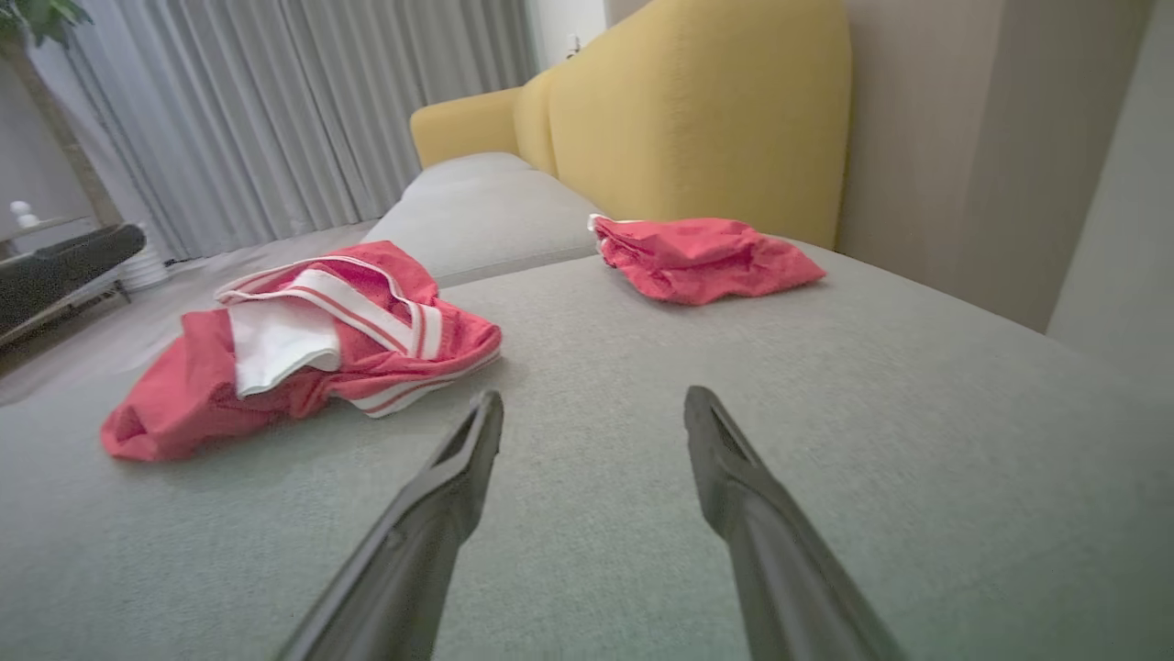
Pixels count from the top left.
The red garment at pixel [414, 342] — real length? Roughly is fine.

21 cm

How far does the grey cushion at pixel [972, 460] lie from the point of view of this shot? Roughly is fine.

22 cm

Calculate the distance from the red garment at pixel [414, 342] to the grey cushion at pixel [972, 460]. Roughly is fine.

31 cm

